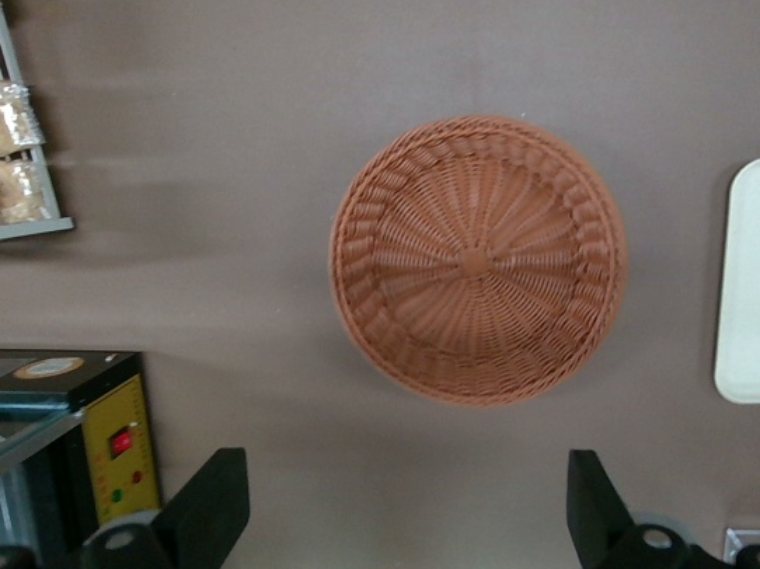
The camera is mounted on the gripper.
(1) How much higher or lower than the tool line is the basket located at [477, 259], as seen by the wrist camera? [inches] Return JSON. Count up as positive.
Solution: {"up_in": 0.3}
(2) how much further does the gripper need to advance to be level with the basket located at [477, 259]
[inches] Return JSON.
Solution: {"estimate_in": 16.7}
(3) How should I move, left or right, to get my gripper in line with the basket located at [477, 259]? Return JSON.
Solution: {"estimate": "right"}
